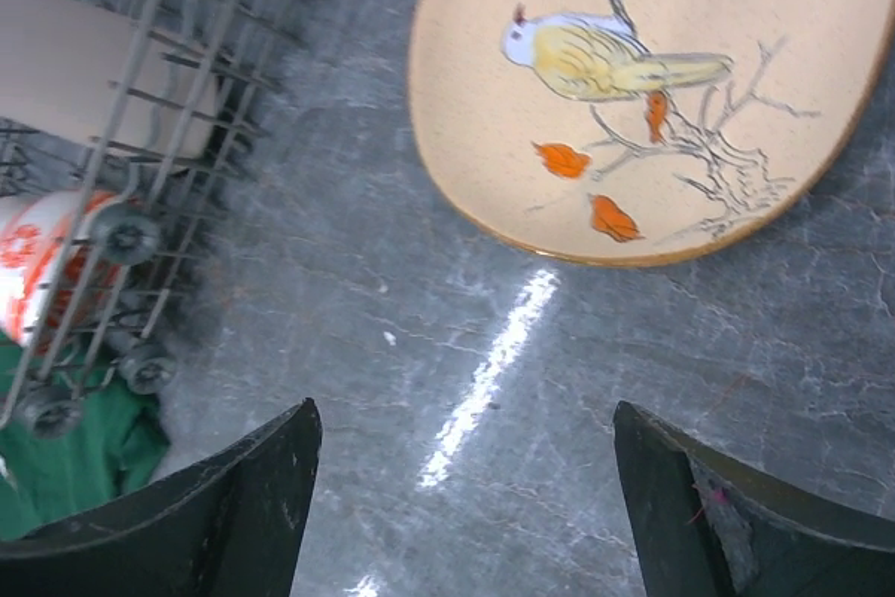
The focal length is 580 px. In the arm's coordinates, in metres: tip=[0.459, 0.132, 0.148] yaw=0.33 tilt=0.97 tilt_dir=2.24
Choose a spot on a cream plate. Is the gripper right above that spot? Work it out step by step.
Cream plate: pixel (606, 125)
Going straight down, the gripper lands at: (596, 389)
Error right in the picture ≈ 0.010 m
Error up in the picture ≈ 0.117 m
Picture right, in the arm's axes = (cos(yaw), sin(yaw)) = (cos(0.33), sin(0.33)) = (0.946, 0.324)
Picture up, in the arm's axes = (-sin(yaw), cos(yaw)) = (-0.324, 0.946)
Move = error right × picture right + error up × picture up = 0.010 × (0.946, 0.324) + 0.117 × (-0.324, 0.946) = (-0.028, 0.114) m
Goal = tip + move = (0.459, 0.132) + (-0.028, 0.114) = (0.431, 0.246) m
Distance to move = √((-0.028)² + 0.114²) = 0.117 m
Lined up (within 0.02 m)? 0.117 ≥ 0.02, so no
